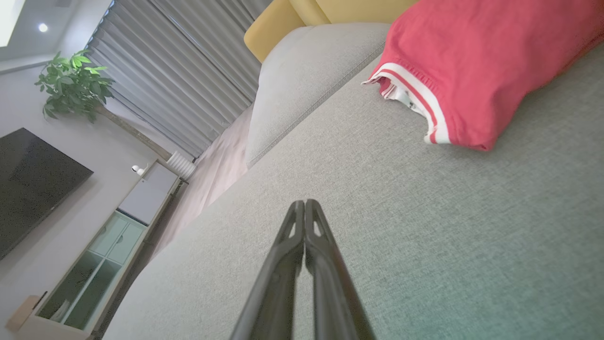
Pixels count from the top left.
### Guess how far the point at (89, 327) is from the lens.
1.51 m.

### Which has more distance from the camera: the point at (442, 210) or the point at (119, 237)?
The point at (119, 237).

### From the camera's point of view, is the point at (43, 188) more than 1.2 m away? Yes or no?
Yes.

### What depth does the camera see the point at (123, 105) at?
3.39 m.

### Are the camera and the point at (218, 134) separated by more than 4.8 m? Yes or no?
No.

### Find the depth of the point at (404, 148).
0.20 m.

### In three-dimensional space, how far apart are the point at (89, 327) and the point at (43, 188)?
1.30 m.

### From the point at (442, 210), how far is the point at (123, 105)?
4.44 m.

